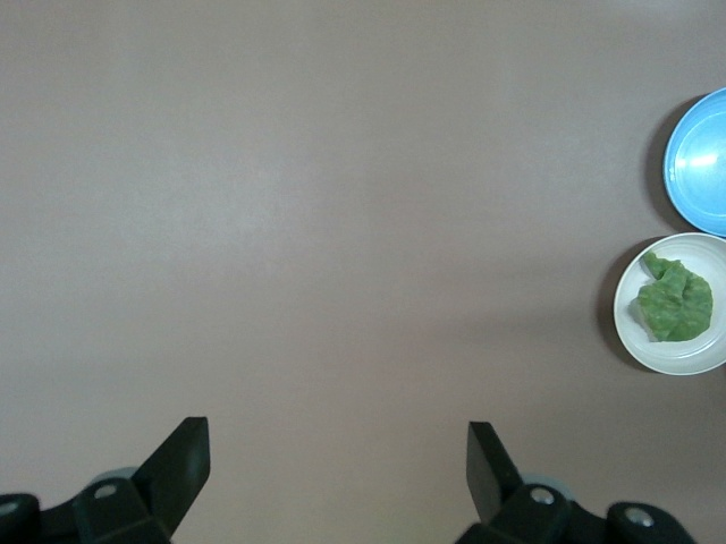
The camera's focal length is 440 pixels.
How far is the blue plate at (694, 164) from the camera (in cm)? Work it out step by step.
Actual size ≈ 15.9 cm
Edges: (694, 104), (694, 226)
Apparent size = 226 − 104 = 122 px
Depth = focal length × actual size ÷ apparent size = 440 × 15.9 ÷ 122 = 57.3 cm
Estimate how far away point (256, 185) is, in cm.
61.5
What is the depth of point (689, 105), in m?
0.59
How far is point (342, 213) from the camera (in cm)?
61.7
